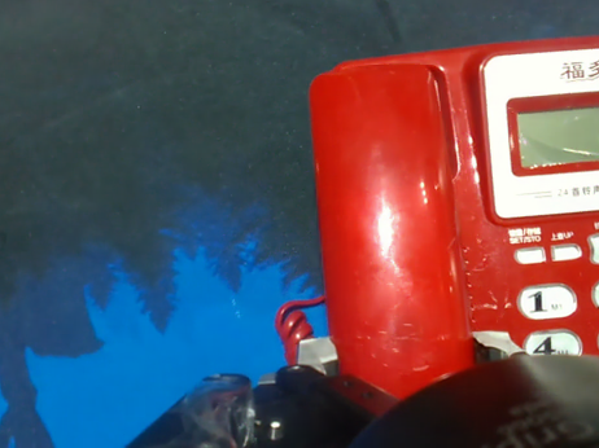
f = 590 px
- How much does the white keypad located at [547, 299] measure along its longest side?
- Estimated 0.02 m.
- What's the distance to the white keypad located at [547, 299] from the camera position?
- 0.24 m.
